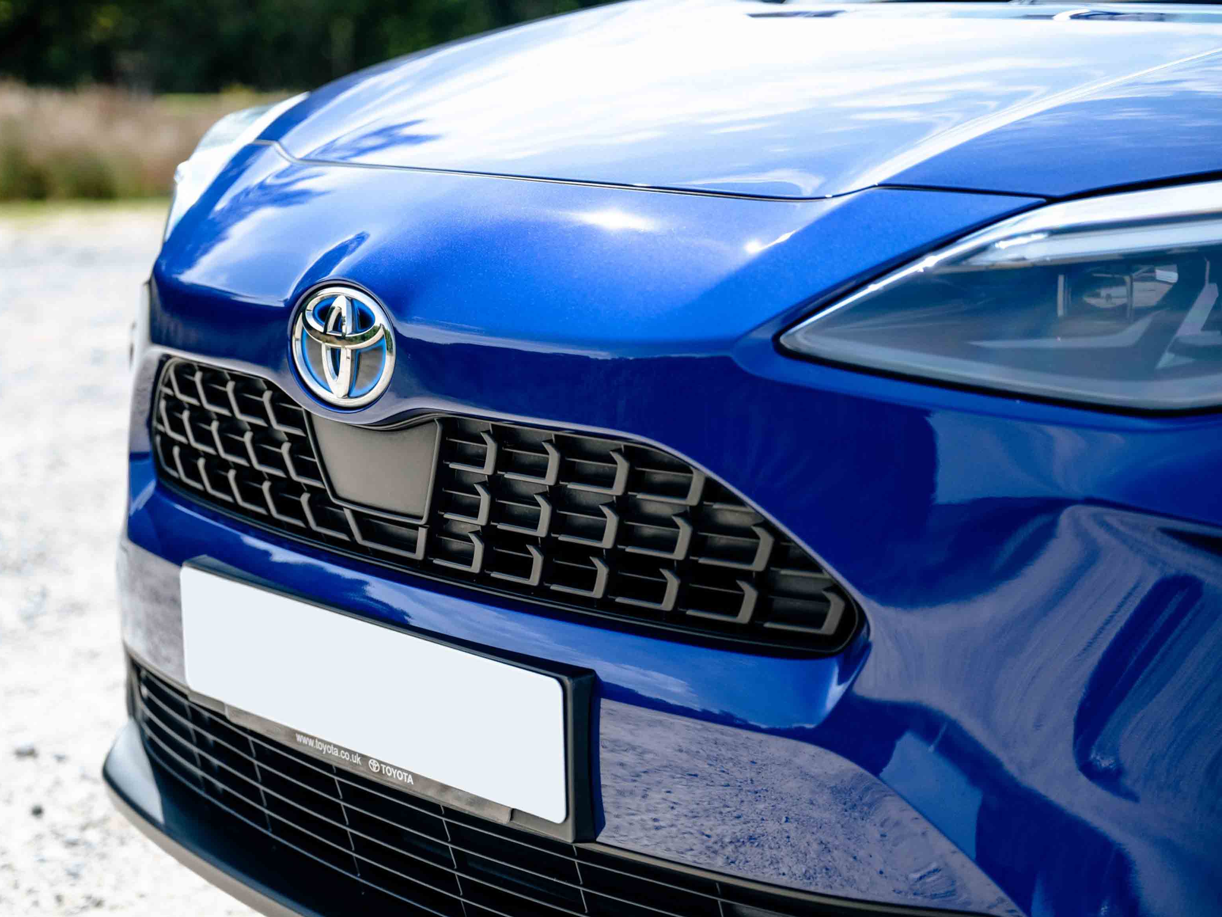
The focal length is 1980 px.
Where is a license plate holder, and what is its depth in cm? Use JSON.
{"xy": [396, 699], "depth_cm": 164.2}
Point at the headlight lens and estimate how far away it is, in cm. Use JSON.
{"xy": [218, 154], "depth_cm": 201.0}
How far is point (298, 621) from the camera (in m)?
1.699
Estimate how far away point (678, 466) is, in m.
1.493
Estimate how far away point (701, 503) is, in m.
1.480
